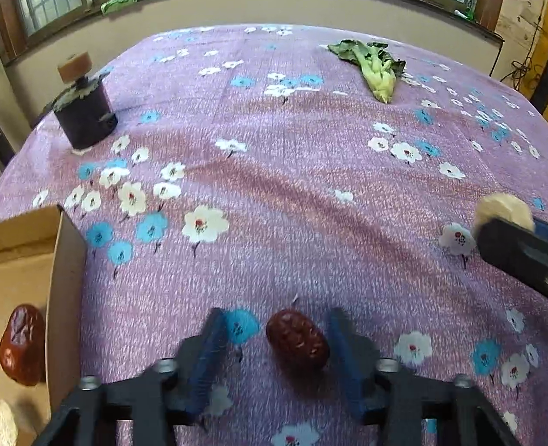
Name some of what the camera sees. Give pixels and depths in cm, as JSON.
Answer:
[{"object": "dark jar", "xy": [85, 114], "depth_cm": 18.8}, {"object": "green leafy vegetable", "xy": [376, 68], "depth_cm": 25.8}, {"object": "cardboard box", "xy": [68, 264], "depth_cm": 11.4}, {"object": "dark red jujube", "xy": [298, 344], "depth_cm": 10.3}]

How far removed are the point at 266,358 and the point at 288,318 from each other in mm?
23

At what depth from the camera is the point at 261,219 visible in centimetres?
15.5

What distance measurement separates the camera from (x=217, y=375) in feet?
0.351

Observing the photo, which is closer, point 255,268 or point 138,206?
point 255,268

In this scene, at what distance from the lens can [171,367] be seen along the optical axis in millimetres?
71

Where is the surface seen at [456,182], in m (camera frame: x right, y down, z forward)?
(0.144, -0.035, 0.175)

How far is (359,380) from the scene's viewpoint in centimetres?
6.6

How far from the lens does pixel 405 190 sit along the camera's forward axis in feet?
0.542

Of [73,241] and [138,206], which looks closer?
[73,241]

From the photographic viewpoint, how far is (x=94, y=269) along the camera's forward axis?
0.137m

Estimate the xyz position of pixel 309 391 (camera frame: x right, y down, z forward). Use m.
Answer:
(0.016, 0.075, 0.103)

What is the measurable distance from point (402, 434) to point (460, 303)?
11.0cm

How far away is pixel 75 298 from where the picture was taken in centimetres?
11.5

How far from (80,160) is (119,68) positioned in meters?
0.252

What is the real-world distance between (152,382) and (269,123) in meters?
0.199

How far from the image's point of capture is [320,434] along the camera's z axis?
0.090 metres

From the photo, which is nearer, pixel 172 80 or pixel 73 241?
pixel 73 241
